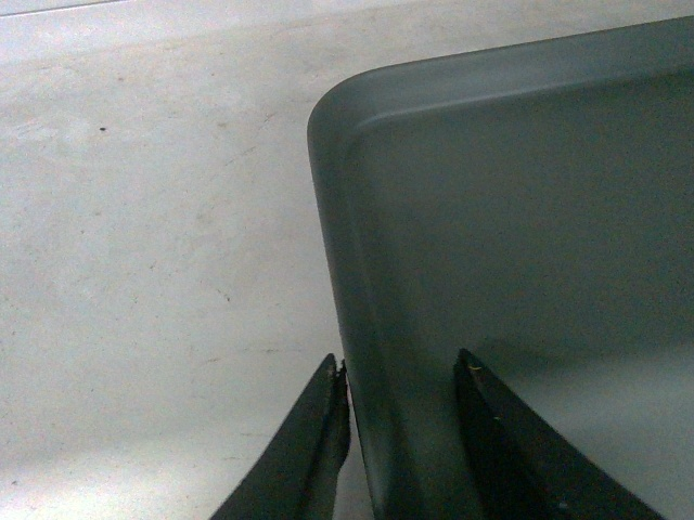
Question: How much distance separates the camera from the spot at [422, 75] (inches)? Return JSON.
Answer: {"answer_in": 6.2}

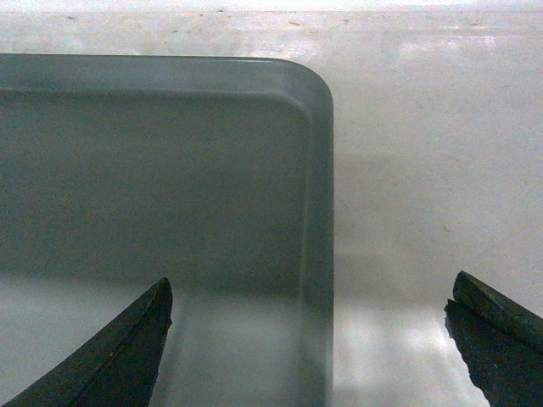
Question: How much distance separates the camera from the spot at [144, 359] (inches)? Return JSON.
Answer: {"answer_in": 3.2}

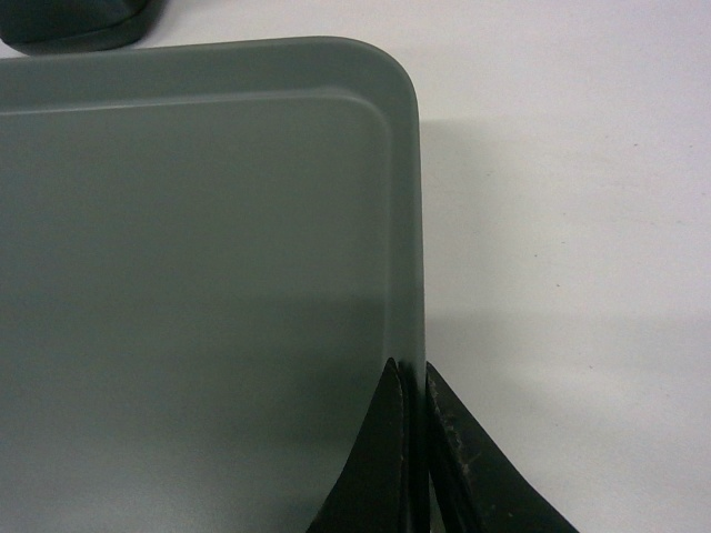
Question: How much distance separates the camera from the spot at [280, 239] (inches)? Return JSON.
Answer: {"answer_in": 5.0}

